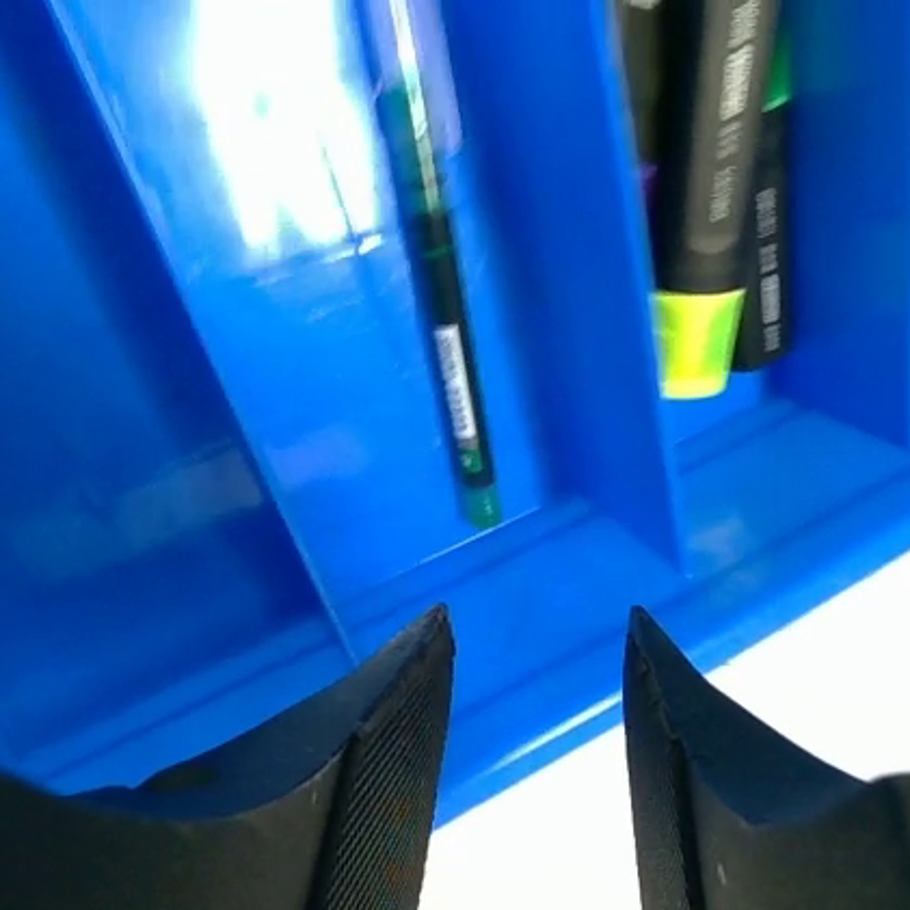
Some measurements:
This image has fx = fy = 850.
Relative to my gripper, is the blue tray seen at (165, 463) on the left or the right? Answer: left
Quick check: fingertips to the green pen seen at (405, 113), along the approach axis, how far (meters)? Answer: 0.110 meters
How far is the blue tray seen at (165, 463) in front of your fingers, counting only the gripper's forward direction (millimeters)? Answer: 54 millimeters
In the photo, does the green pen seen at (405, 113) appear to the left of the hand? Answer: yes
